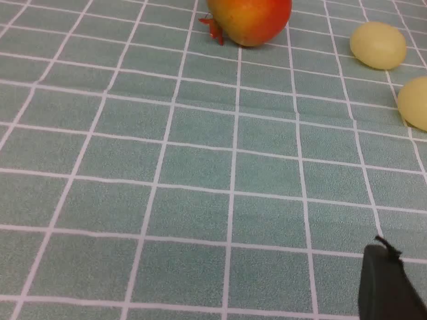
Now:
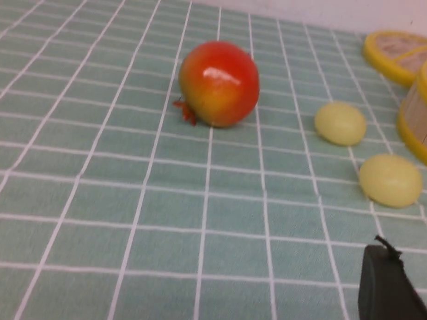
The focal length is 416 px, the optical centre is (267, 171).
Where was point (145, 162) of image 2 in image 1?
[173, 81]
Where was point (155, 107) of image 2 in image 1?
[181, 26]
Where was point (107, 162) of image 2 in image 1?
[134, 79]
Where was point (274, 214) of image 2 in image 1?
[306, 137]
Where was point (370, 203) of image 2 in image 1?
[408, 129]
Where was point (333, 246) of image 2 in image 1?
[368, 170]
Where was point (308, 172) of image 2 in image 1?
[342, 96]
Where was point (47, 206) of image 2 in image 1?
[76, 120]
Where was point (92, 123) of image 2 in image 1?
[117, 40]
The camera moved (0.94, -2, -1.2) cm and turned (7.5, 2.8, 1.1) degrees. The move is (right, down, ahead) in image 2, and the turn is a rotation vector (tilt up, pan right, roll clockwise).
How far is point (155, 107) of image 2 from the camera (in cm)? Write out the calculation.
In image 1: (181, 26)
Lens distortion: small
Corrected for the turn = (181, 26) rotated by (-7.5, -2.8, -1.1) degrees = (161, 85)
Shift in y = 85 - 107 = -22 px
Pixels from centre = 85 - 171 = -86 px
Depth = (focal length * move down - pixels from centre * move ahead) / shift = (416 * (-2) - (-86) * (-1.2)) / (-22) = (-832 - 103.2) / (-22) = -935.2 / (-22) = 42.5 cm
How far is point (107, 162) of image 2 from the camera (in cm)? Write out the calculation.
In image 1: (134, 79)
Lens distortion: small
Corrected for the turn = (134, 79) rotated by (-7.5, -2.8, -1.1) degrees = (113, 136)
Shift in y = 136 - 162 = -26 px
Pixels from centre = 136 - 171 = -35 px
Depth = (focal length * move down - pixels from centre * move ahead) / shift = (416 * (-2) - (-35) * (-1.2)) / (-26) = (-832 - 42) / (-26) = -874 / (-26) = 33.6 cm
